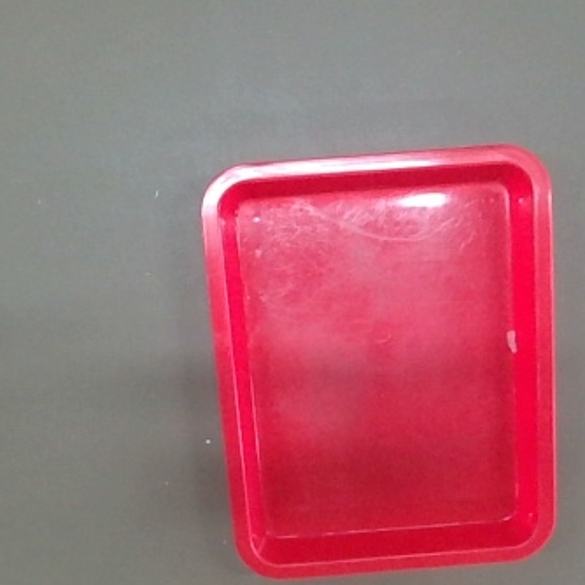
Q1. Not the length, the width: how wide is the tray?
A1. Around 26.6 cm

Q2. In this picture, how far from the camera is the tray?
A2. Around 55.9 cm

